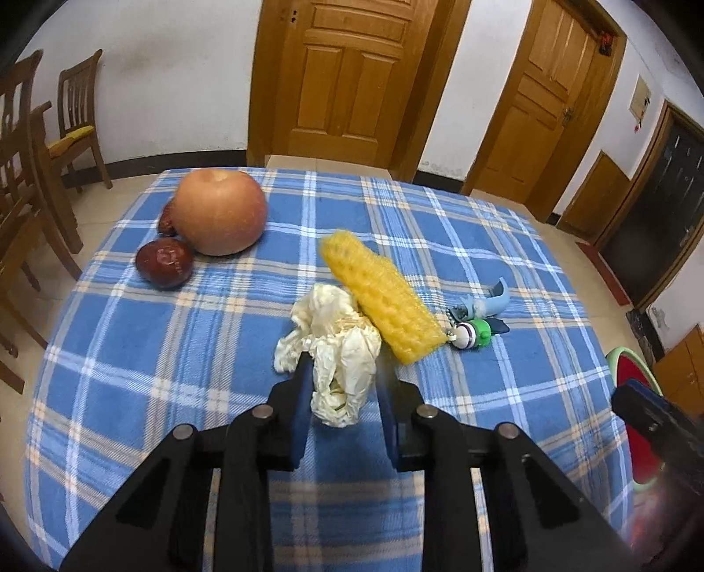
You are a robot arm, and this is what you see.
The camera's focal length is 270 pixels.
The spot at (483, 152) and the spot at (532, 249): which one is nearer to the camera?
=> spot at (532, 249)
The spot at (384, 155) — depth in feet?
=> 5.2
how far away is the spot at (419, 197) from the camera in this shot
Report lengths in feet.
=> 1.0
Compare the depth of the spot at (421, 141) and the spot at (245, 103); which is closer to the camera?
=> spot at (245, 103)
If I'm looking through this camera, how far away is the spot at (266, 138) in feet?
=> 4.4
